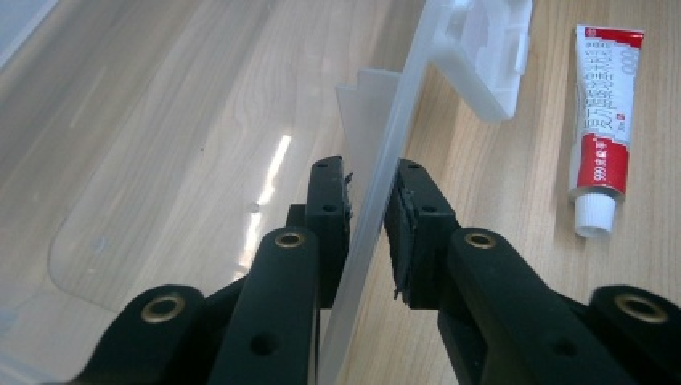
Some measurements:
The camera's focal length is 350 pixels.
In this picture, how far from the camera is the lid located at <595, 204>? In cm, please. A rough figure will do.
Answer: 15 cm
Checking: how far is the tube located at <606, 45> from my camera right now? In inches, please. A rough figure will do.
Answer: 8 in
